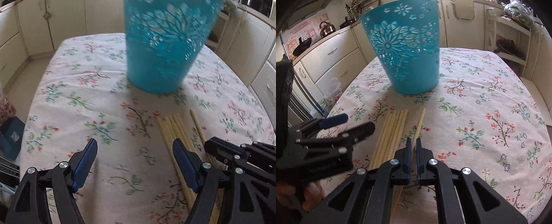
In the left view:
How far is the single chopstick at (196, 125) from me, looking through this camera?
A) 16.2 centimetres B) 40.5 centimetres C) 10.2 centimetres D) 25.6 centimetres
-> A) 16.2 centimetres
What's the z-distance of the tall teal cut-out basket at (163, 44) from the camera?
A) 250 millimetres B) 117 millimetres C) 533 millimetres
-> B) 117 millimetres
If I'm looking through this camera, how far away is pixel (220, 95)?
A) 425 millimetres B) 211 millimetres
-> B) 211 millimetres
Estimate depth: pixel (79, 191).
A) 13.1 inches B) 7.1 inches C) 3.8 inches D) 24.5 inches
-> C) 3.8 inches
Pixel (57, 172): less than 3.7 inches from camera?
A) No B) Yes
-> B) Yes
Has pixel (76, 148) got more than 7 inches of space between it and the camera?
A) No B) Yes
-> A) No
